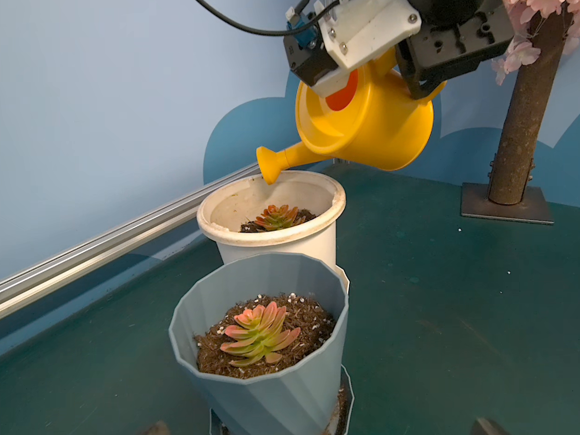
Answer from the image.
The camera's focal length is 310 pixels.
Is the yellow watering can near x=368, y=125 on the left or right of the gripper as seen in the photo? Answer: Right
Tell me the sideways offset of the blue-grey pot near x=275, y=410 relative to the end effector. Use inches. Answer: 1.1 in to the left
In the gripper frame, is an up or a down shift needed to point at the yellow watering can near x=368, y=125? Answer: Up
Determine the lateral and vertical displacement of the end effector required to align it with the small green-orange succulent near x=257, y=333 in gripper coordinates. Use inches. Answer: 2.0 in to the left, then 3.1 in down
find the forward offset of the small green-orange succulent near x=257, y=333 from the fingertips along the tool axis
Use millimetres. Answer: 130 mm
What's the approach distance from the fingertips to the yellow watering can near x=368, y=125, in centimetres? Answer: 22.4 cm
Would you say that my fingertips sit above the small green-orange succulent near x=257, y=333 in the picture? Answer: No
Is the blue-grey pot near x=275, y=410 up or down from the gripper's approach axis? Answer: Down
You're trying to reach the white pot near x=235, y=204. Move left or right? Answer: Left
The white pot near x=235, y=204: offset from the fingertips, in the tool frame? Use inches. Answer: 4.2 in to the left, then 1.7 in down, then 12.2 in forward
